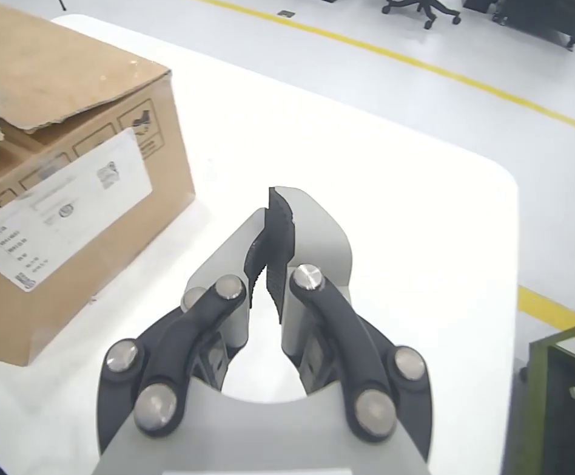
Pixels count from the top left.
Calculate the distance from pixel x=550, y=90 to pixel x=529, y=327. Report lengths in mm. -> 1956
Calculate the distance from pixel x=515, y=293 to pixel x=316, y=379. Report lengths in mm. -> 354
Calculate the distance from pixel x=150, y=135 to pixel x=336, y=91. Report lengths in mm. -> 1609
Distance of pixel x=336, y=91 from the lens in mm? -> 1605
